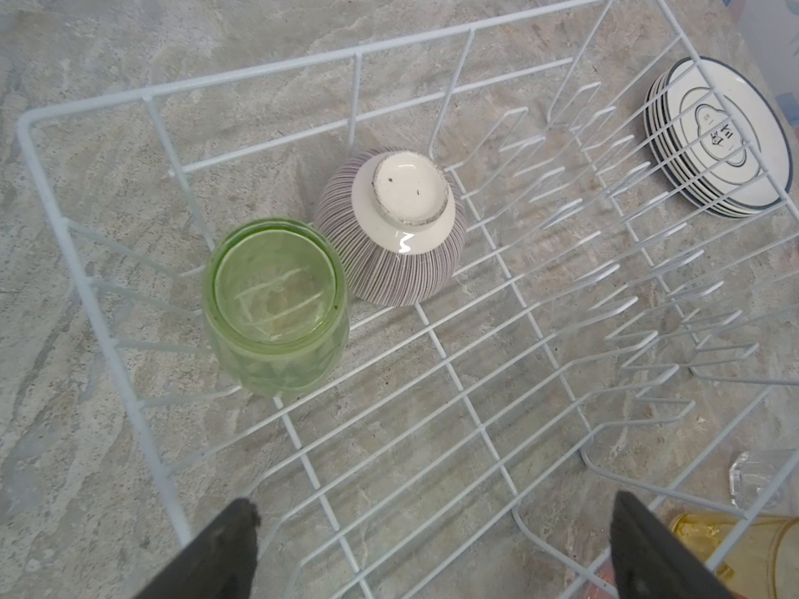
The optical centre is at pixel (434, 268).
### how far away is the green tumbler from the gripper's fingertips in x, y and z? use centimetres and camera axes x right, y down, z forward, measuring from the fingertips.
-6.8, -4.4, 9.3

